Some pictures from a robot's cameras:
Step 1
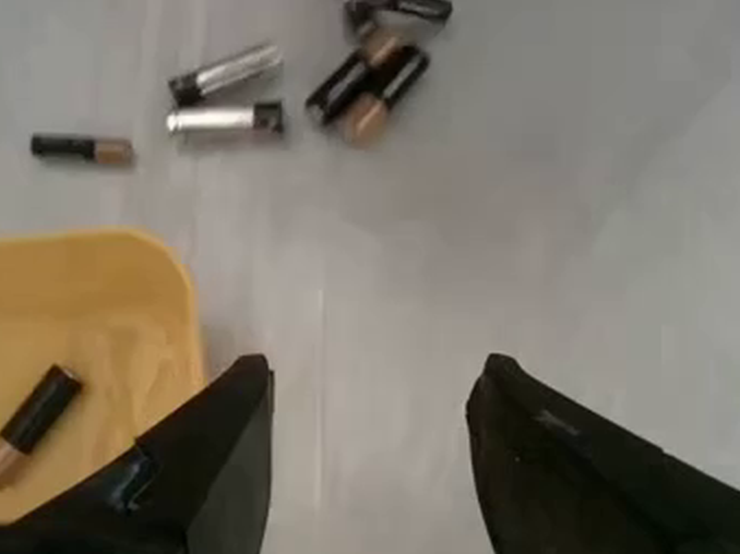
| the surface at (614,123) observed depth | 12 inches |
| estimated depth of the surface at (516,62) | 12 inches |
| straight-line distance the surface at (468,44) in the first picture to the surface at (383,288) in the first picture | 5 inches |
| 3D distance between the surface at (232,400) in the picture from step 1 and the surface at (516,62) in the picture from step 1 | 10 inches |
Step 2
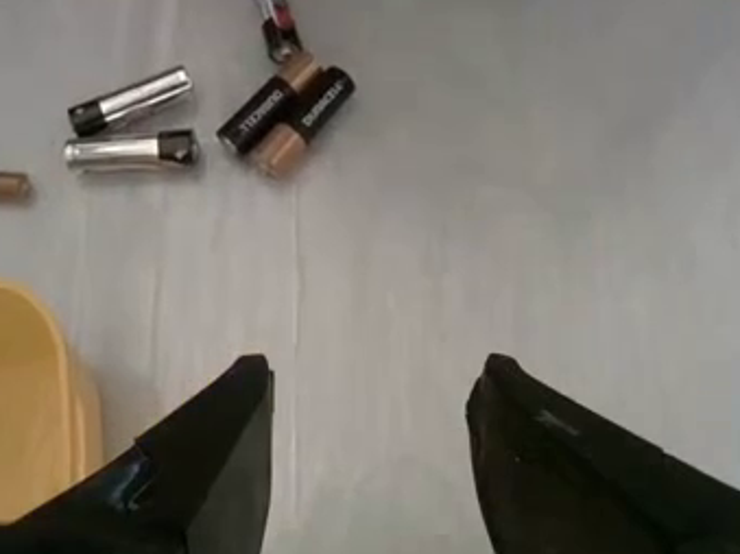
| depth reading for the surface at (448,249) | 10 inches |
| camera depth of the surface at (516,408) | 3 inches |
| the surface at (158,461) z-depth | 3 inches |
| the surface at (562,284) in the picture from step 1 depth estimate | 11 inches |
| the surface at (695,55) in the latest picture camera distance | 12 inches |
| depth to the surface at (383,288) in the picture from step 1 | 11 inches |
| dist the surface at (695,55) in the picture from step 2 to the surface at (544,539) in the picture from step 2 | 10 inches |
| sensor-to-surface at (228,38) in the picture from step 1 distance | 12 inches |
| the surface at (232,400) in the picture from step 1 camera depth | 3 inches |
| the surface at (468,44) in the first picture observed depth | 12 inches |
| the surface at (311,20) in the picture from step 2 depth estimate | 12 inches |
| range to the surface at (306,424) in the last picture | 9 inches |
